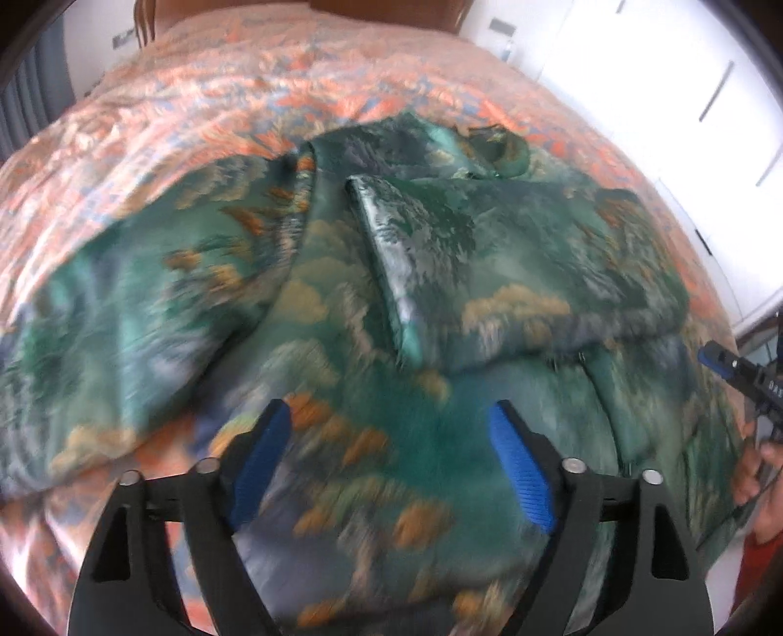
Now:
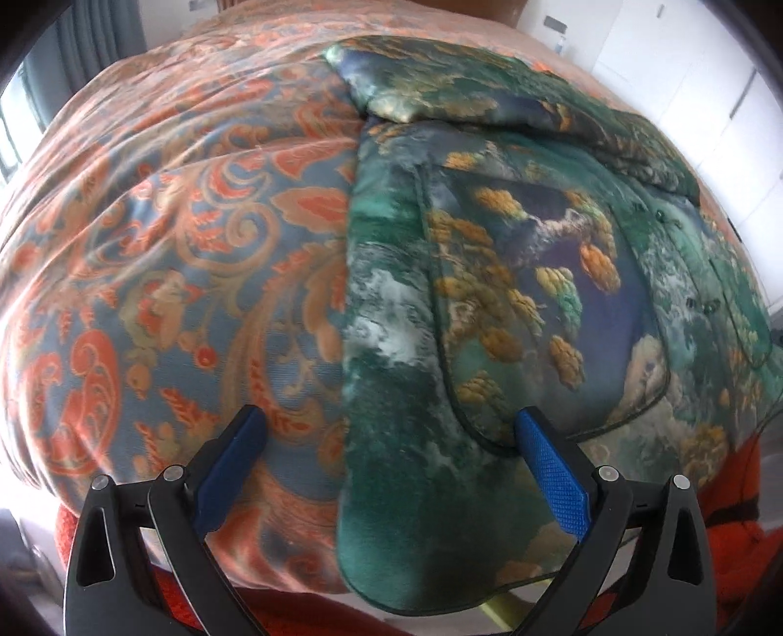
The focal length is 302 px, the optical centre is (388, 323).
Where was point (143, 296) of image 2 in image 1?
out of view
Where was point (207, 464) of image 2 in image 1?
on the gripper
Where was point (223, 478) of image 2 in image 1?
on the gripper
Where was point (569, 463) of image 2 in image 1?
on the gripper
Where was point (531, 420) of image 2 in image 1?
on the gripper
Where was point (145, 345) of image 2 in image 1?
out of view
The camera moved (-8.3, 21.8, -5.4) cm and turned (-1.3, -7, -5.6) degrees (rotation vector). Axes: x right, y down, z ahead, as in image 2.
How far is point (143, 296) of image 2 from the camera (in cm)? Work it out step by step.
Match in image 1: out of view, so can't triangulate
Estimated depth ≈ 11.6 cm
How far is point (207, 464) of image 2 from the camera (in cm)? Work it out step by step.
Match in image 1: it moves with the camera, so can't triangulate
Estimated depth ≈ 6.7 cm
